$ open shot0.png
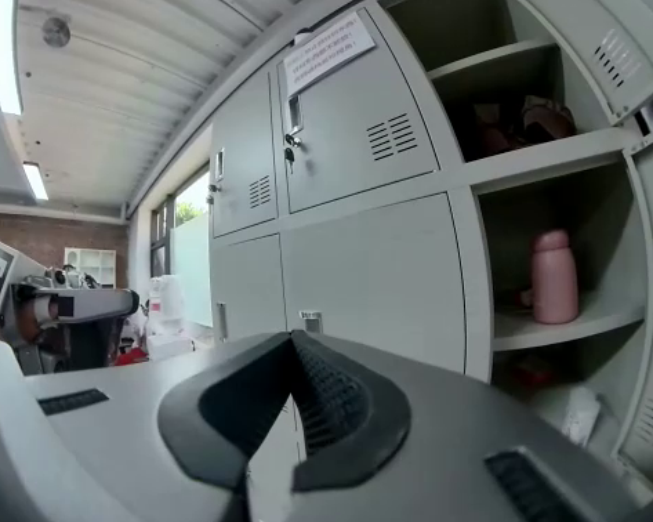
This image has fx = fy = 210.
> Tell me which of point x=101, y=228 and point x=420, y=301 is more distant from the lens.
point x=101, y=228
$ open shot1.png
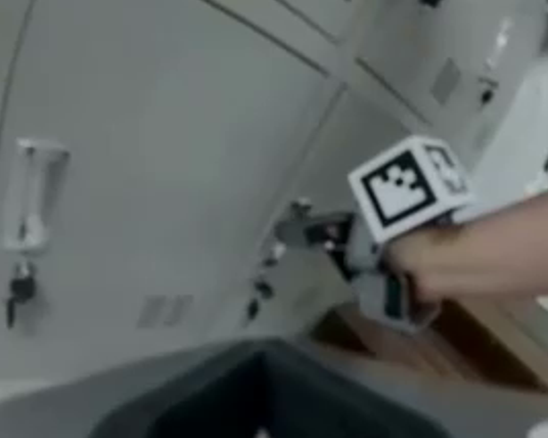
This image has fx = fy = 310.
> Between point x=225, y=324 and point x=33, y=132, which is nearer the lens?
point x=33, y=132
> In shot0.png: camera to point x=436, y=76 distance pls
about 27.3 centimeters
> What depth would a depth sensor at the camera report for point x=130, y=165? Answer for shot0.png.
about 193.2 centimeters
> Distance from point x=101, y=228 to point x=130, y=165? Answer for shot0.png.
about 195.1 centimeters
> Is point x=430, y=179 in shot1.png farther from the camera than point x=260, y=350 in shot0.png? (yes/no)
yes
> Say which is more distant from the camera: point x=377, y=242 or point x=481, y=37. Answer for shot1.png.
point x=481, y=37
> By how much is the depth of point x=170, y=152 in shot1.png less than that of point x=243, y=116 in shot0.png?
19.7 centimeters
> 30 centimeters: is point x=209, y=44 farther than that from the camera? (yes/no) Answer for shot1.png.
no
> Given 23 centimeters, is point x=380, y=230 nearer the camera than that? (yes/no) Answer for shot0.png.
no
